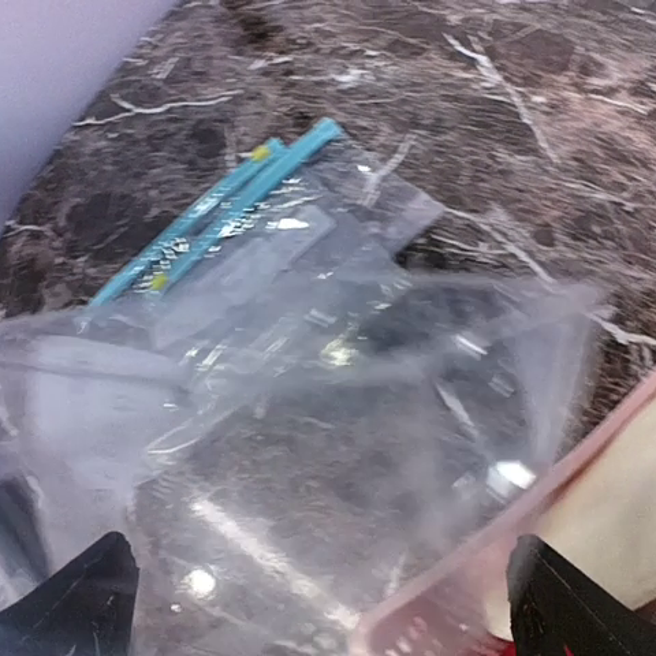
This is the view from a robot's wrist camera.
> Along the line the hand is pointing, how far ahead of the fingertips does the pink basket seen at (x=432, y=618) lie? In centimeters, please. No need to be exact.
5
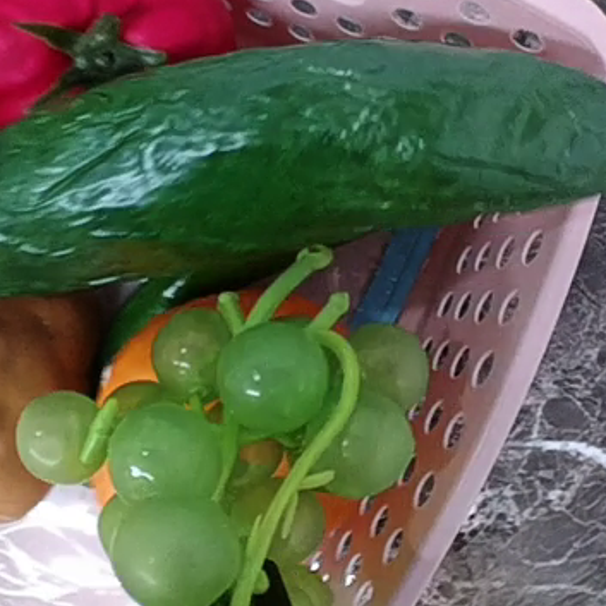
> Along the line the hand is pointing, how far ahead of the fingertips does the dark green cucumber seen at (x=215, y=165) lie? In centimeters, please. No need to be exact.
3
